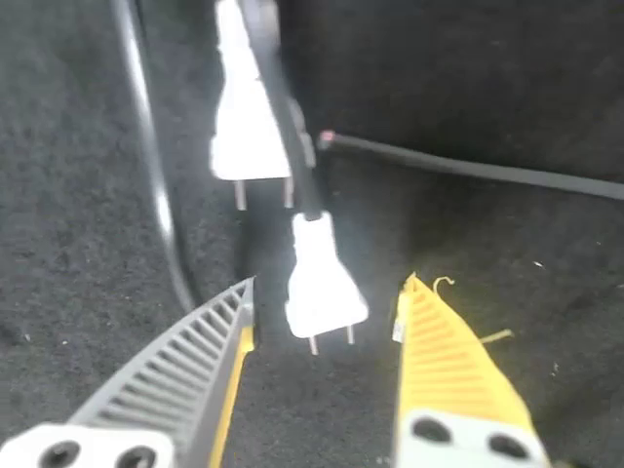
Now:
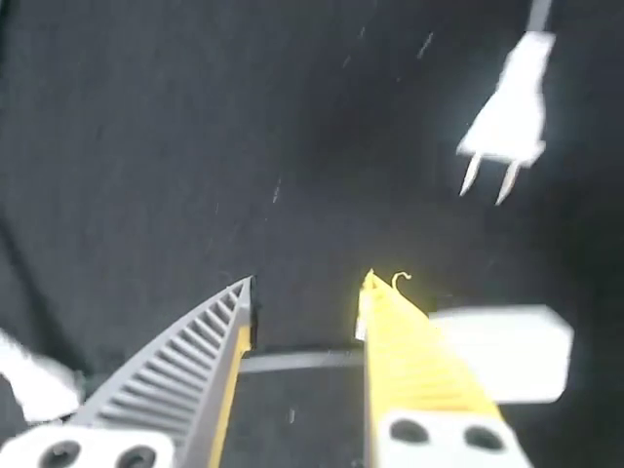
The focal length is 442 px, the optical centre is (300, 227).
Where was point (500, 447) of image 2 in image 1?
on the gripper
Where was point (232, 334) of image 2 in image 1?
on the gripper
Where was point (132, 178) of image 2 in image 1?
out of view
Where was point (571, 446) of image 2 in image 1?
out of view
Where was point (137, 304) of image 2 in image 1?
[451, 46]
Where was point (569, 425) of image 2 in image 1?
out of view
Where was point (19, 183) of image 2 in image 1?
out of view
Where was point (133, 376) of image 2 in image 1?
on the gripper
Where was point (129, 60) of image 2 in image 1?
out of view
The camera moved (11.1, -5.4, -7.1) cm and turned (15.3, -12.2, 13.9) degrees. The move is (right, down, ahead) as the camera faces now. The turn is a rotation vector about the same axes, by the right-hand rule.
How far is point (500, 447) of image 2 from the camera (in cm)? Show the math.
Match in image 1: it moves with the camera, so can't triangulate
Estimated depth: about 7.2 cm
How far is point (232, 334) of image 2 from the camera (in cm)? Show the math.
Match in image 1: it moves with the camera, so can't triangulate
Estimated depth: about 10.3 cm
